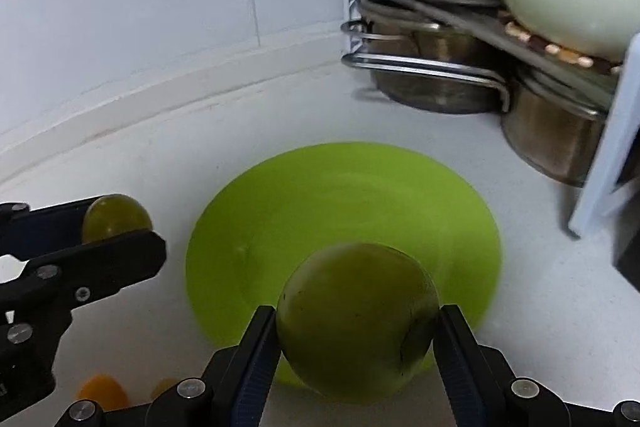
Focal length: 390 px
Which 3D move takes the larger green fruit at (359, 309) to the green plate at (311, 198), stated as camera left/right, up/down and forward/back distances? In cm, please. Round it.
left 4; up 3; forward 22

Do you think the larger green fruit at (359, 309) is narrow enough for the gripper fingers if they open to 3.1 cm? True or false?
False

